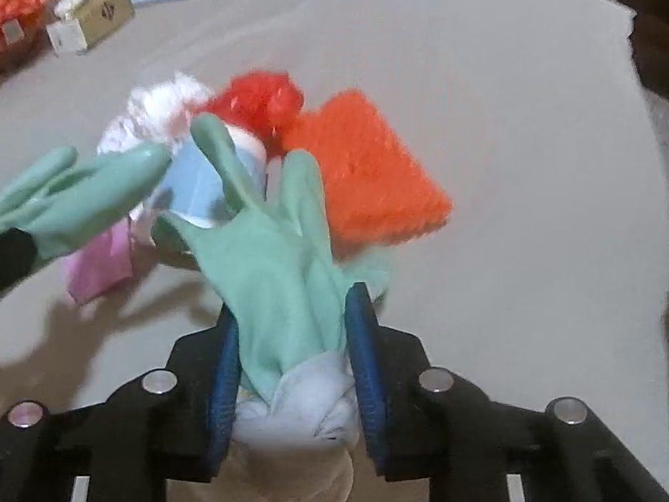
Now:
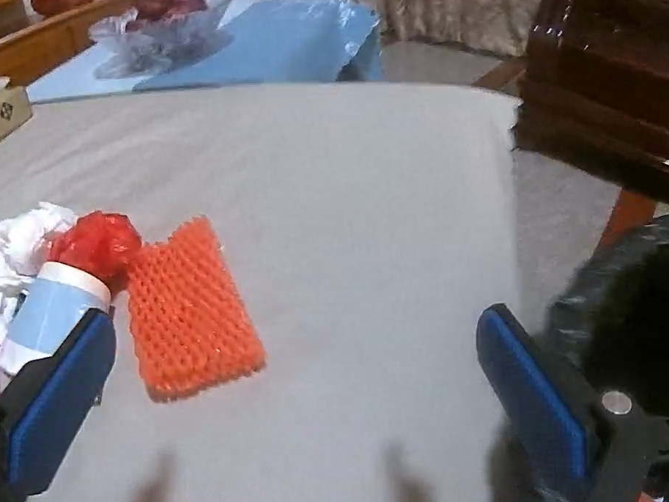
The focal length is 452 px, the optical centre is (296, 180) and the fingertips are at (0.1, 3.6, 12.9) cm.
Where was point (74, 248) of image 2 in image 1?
[233, 105]
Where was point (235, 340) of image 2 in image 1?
[418, 192]
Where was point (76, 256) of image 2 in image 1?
[234, 114]
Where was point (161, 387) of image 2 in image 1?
[345, 231]
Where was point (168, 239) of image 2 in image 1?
[322, 107]
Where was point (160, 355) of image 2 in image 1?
[337, 203]
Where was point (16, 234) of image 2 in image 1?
[151, 102]
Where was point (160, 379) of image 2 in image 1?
[342, 225]
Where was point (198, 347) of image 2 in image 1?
[378, 197]
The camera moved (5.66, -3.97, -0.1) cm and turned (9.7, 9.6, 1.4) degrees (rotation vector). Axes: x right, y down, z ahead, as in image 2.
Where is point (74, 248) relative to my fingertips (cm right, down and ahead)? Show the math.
Same point in image 1: (233, 105)
Lens distortion: too large to triangulate
Estimated depth: about 24.3 cm
Right of the camera: about -13.2 cm
Down from the camera: about 4.1 cm
Offset = (right, down, depth) - fingertips = (-13.2, 4.1, 24.3) - (0.1, 3.6, 12.9) = (-13.3, 0.5, 11.4) cm
If I closed now, would that point be between the fingertips? no
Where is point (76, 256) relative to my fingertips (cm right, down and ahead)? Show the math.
Same point in image 1: (234, 114)
Lens distortion: too large to triangulate
Estimated depth: about 24.4 cm
Right of the camera: about -13.1 cm
Down from the camera: about 4.6 cm
Offset = (right, down, depth) - fingertips = (-13.1, 4.6, 24.4) - (0.1, 3.6, 12.9) = (-13.2, 1.0, 11.5) cm
If I closed now, would that point be between the fingertips? no
